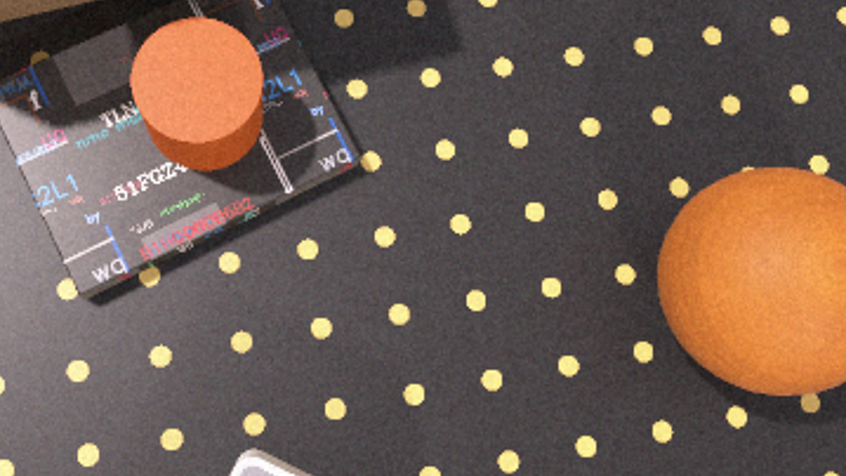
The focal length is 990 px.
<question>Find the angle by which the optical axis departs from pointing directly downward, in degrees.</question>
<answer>12</answer>
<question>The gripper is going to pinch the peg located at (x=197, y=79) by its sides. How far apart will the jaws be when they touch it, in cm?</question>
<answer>3.1</answer>
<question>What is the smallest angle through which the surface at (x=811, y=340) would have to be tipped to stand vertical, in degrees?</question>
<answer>53</answer>
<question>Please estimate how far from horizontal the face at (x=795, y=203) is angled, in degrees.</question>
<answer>36</answer>
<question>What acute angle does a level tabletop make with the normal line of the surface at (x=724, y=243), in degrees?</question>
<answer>39</answer>
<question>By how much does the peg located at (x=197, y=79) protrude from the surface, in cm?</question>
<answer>3.1</answer>
